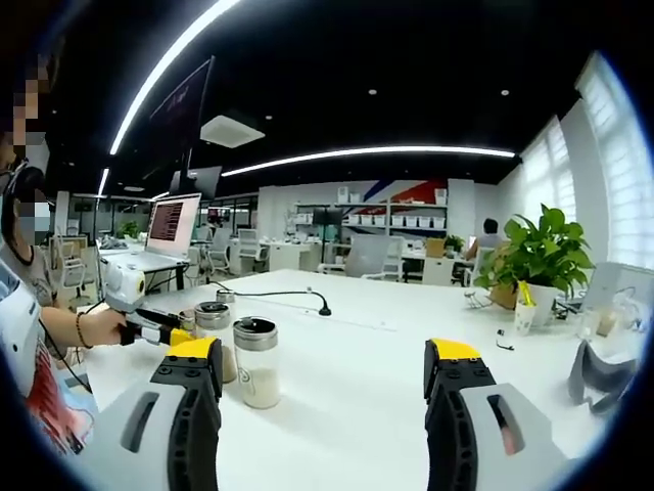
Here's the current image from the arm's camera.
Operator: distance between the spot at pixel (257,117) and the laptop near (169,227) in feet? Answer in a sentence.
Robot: It comes to 8.8 ft.
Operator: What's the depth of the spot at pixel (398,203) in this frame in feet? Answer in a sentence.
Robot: Its depth is about 16.3 ft.
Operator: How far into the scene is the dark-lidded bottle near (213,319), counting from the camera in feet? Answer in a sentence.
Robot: It's about 0.8 ft away.
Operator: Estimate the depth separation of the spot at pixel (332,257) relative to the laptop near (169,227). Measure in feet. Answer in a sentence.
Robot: The gap is 15.1 ft.
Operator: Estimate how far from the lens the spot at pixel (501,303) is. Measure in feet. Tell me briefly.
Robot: About 2.0 ft from the camera.
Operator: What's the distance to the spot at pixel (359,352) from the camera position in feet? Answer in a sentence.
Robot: Its depth is about 1.3 ft.
